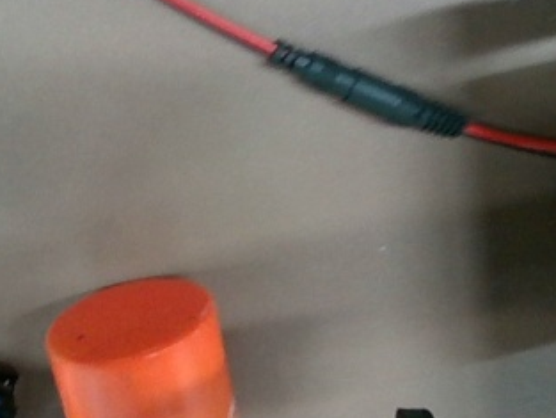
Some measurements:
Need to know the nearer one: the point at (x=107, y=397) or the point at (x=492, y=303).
the point at (x=107, y=397)
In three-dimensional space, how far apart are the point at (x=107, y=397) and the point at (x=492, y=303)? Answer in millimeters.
128 mm
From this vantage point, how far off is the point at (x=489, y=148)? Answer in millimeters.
212 mm
